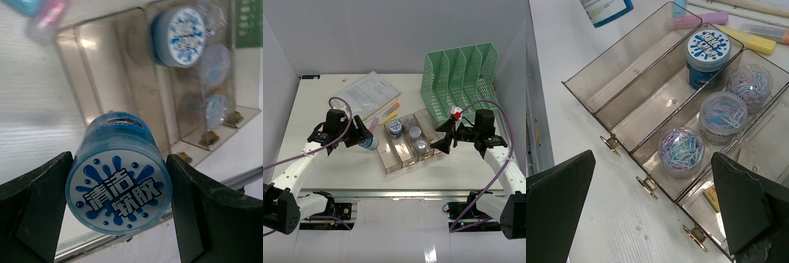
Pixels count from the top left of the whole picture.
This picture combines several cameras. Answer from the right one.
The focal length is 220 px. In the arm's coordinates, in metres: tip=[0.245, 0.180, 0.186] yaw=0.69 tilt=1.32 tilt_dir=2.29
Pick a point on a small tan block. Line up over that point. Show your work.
Small tan block: pixel (710, 196)
Spot straight below the gripper: (669, 195)
Offset right in the picture ≈ 0.054 m
Offset up in the picture ≈ -0.003 m
Picture right, in the arm's axes = (cos(yaw), sin(yaw)) = (cos(0.69), sin(0.69)) = (0.771, 0.637)
Picture up, in the arm's axes = (-sin(yaw), cos(yaw)) = (-0.637, 0.771)
Move = offset right · picture right + offset up · picture up = 0.054 · (0.771, 0.637) + (-0.003) · (-0.637, 0.771) = (0.044, 0.032) m
Target = tip + move = (0.245, 0.180) + (0.044, 0.032) = (0.289, 0.212) m
Length of the move = √(0.044² + 0.032²) = 0.054 m
Lined up already (within 0.02 m)? 0.054 ≥ 0.02, so no
